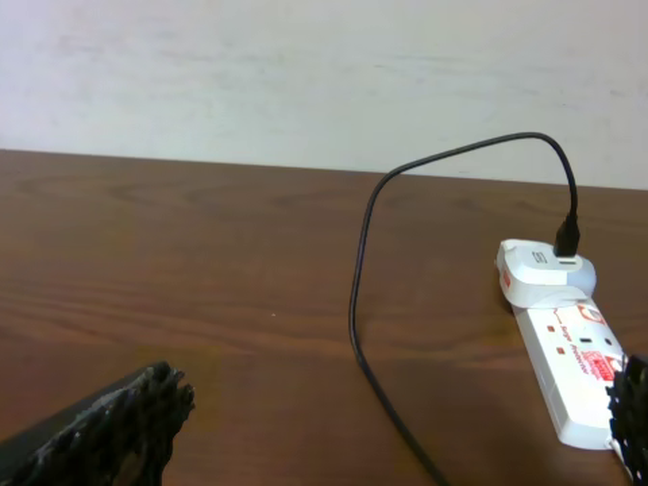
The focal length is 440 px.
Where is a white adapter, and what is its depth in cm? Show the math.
Pixel: (546, 282)
Edge pixels: (535, 242), (607, 448)
Size in the image = √((607 - 535)² + (448 - 242)²) = 218 px
Actual size ≈ 15.7 cm
Depth = focal length · actual size / size in the image = 440 · 15.7 / 218 = 31.7 cm
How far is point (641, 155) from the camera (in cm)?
57.9
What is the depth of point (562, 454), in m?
0.26
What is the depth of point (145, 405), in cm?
7.7
